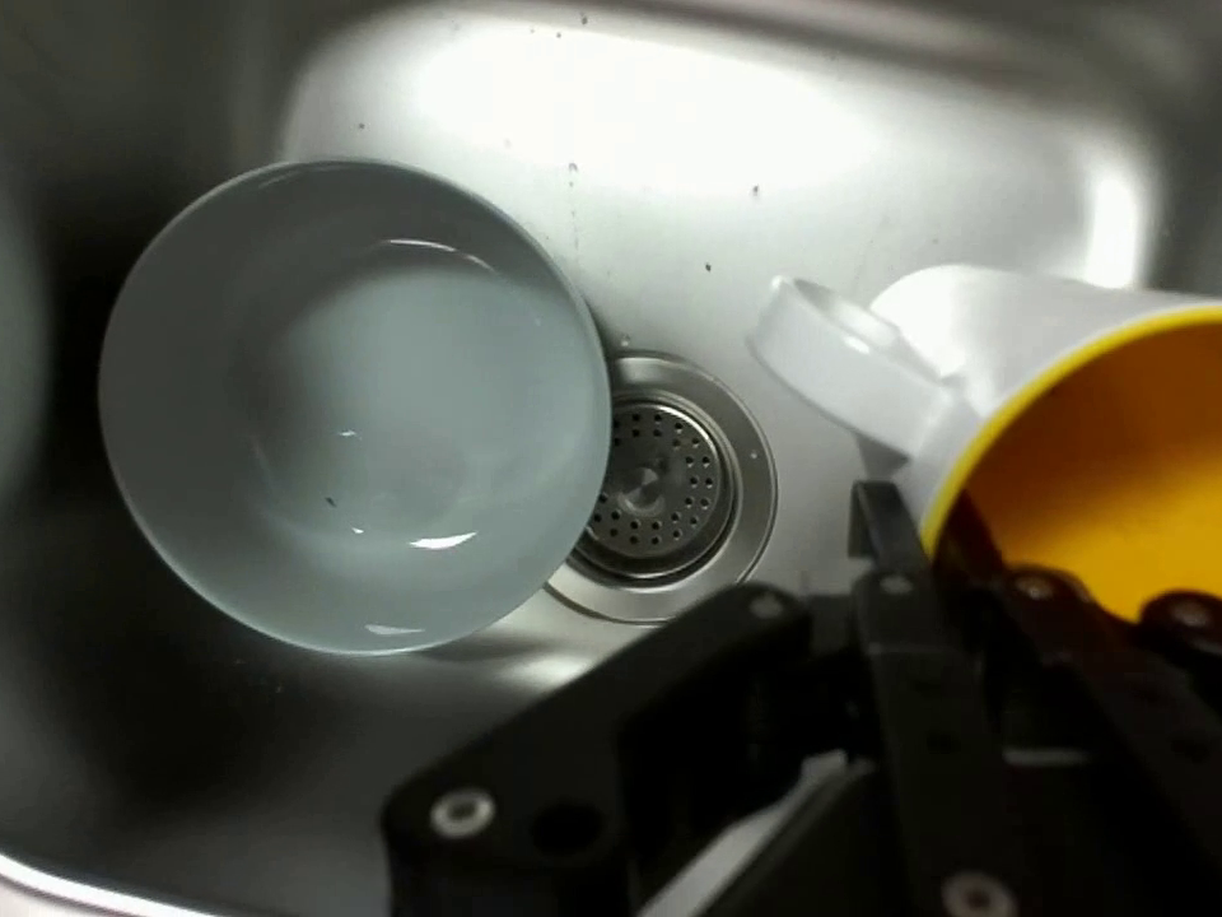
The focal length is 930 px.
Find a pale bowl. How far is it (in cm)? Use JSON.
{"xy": [354, 408], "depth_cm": 39.5}
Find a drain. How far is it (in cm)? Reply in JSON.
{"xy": [667, 490], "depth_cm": 40.3}
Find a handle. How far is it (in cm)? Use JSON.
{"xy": [850, 363], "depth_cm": 16.9}
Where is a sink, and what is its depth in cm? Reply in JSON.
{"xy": [691, 294], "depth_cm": 38.7}
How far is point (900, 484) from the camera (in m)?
0.17
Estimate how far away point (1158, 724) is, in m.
0.09
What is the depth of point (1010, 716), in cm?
12.6
